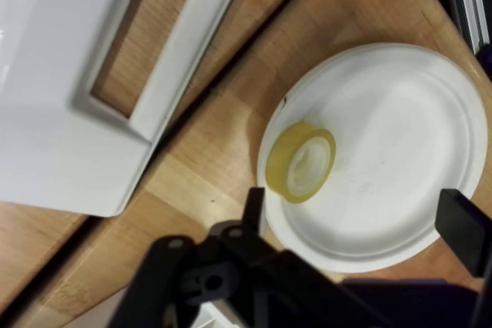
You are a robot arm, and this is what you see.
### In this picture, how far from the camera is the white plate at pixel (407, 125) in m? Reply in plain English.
Looks like 0.218m.

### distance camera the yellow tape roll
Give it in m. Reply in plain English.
0.190m or so.

